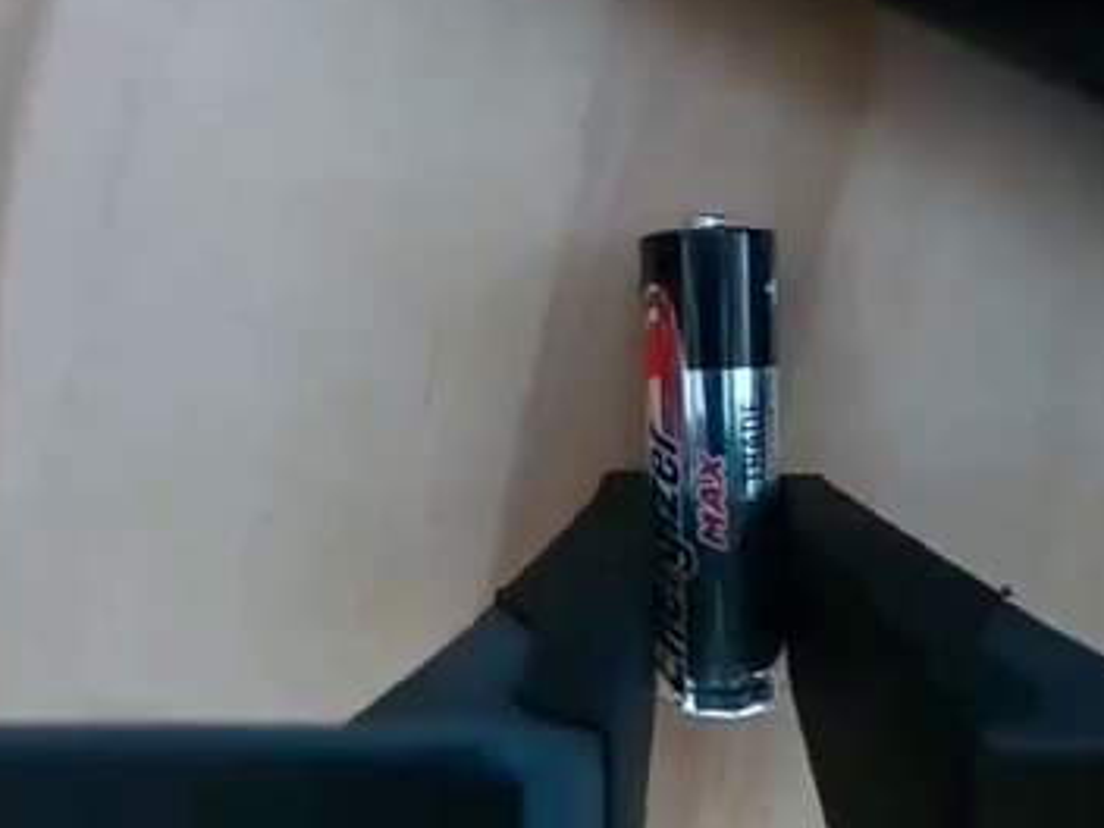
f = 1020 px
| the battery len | 5.0cm. |
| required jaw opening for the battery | 1.3cm. |
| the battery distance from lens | 10.0cm. |
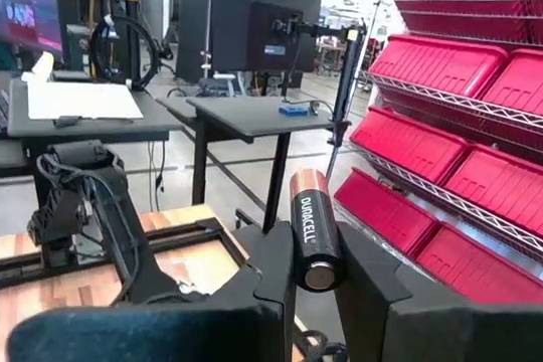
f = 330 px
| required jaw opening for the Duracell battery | 1.3cm. |
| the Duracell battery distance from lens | 8.7cm. |
